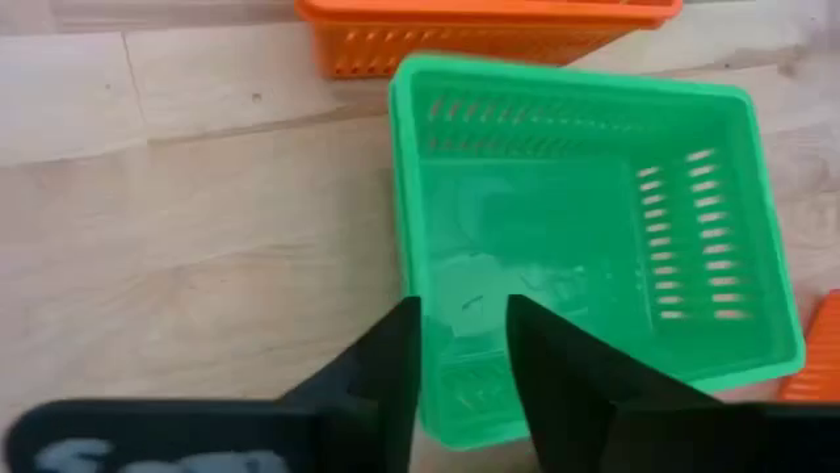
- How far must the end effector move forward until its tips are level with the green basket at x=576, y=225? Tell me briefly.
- 9.2cm more.
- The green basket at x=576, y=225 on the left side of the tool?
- no
